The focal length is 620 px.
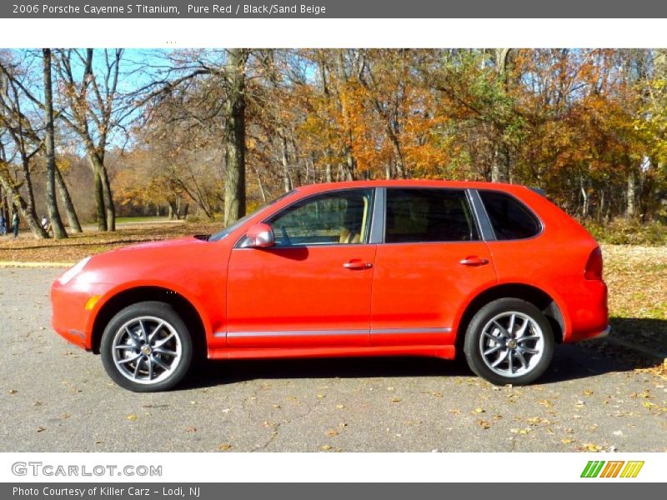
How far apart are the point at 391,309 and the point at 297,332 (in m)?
0.80

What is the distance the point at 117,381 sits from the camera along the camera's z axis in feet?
16.6

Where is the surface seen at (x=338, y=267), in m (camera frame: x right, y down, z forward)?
(0.04, 0.14, 5.05)

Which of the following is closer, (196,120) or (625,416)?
(625,416)

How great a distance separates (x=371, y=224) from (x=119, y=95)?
14.0 metres

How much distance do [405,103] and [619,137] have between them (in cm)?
806

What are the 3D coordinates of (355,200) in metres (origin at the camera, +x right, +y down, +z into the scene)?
(0.19, -0.43, 5.36)

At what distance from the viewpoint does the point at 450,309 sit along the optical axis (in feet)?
16.9

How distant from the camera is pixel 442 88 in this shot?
19344 mm

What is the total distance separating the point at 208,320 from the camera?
499 centimetres

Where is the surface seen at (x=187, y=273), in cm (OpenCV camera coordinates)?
(-118, 19, 498)

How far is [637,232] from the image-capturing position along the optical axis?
17.6 m

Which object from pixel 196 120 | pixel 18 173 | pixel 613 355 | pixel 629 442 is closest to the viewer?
pixel 629 442

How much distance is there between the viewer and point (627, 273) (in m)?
10.7

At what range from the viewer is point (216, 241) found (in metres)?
5.17

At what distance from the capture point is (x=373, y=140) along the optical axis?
24328 millimetres

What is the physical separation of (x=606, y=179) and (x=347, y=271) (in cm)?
2608

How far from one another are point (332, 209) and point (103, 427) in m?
2.46

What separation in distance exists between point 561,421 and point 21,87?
92.3 ft

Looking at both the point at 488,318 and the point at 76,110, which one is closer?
the point at 488,318

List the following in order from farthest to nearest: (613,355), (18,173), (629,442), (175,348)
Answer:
(18,173) → (613,355) → (175,348) → (629,442)

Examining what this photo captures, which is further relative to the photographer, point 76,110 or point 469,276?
point 76,110

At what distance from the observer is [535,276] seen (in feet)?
17.0
